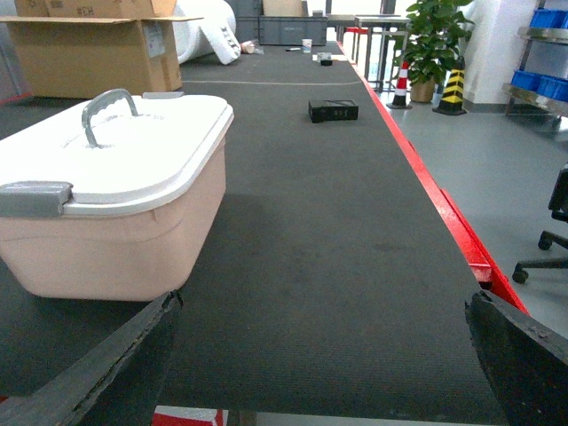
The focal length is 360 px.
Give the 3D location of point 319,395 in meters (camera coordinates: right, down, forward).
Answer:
(0.027, 0.161, 0.326)

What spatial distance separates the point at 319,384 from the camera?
1.083 ft

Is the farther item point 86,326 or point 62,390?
point 86,326

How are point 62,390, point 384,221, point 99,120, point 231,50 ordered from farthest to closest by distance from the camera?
point 231,50 > point 384,221 > point 99,120 > point 62,390

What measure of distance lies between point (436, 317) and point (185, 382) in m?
0.27

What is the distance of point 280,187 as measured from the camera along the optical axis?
2.155 feet

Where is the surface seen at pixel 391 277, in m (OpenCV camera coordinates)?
(0.125, 0.071, 0.441)

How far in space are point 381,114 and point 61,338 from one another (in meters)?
1.00

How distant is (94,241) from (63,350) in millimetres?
120

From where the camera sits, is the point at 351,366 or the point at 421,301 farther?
the point at 421,301

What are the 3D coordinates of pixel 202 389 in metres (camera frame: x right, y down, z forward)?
(-0.082, 0.159, 0.331)

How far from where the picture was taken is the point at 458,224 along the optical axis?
0.56 metres

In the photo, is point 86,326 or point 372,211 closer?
point 86,326

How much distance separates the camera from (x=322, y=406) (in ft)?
1.06

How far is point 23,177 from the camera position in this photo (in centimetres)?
31.2

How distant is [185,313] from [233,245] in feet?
0.43

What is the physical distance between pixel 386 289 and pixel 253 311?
0.521 ft

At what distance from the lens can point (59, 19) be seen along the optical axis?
106.9cm

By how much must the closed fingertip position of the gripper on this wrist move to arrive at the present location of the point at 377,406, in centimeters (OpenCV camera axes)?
(6.9, 14.6, 21.9)

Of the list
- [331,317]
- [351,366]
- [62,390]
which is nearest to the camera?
[62,390]

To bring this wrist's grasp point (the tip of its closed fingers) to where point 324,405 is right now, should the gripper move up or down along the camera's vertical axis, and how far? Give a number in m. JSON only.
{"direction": "down", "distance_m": 0.146}

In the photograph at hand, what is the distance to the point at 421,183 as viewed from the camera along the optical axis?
2.224ft

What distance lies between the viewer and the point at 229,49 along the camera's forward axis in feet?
6.41

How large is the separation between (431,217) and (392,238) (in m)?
0.10

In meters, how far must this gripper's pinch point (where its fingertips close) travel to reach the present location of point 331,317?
0.30

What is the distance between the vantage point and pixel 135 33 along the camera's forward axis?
1.11 m

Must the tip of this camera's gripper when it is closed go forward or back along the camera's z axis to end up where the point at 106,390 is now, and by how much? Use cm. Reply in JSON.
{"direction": "back", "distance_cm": 3.0}
